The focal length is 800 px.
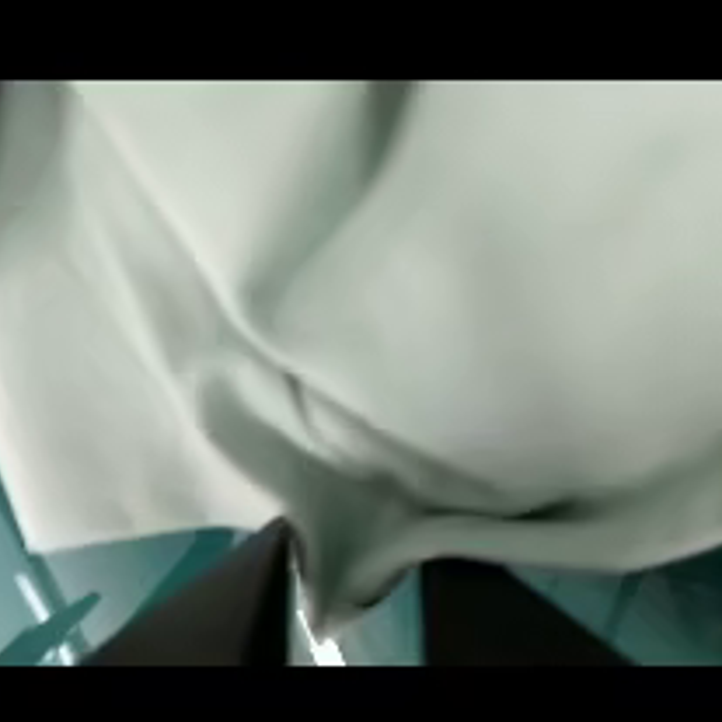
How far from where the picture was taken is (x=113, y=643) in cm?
10.7

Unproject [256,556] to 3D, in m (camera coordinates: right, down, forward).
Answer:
(-0.019, 0.035, 0.139)

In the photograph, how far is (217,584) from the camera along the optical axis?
12.7cm

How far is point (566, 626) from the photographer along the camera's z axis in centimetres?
11.2

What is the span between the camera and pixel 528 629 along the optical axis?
110 mm

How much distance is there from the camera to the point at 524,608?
0.118 m

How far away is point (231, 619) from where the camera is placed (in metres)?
0.115

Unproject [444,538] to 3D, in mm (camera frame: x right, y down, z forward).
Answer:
(15, 33, 146)

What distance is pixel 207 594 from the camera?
123 millimetres

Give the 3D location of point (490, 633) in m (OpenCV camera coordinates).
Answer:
(0.018, 0.038, 0.111)

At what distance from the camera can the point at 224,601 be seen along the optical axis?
12.0cm

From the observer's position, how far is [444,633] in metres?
0.126
